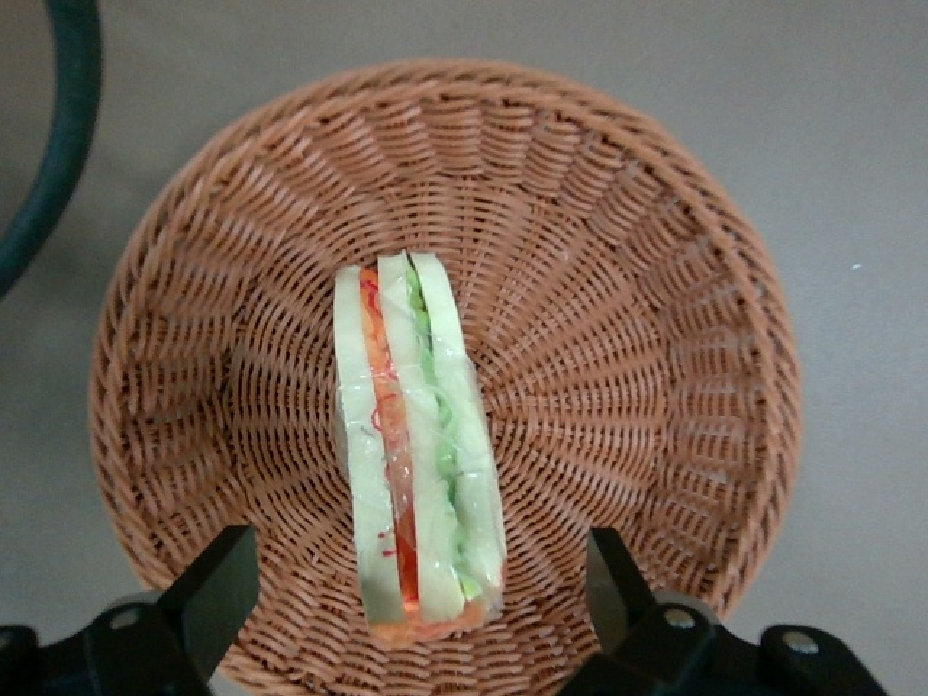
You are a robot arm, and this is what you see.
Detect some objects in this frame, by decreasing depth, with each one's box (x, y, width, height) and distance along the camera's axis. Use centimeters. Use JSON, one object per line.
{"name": "brown wicker basket", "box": [90, 61, 710, 635], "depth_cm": 26.6}
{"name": "wrapped sandwich", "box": [335, 252, 171, 395], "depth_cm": 17.5}

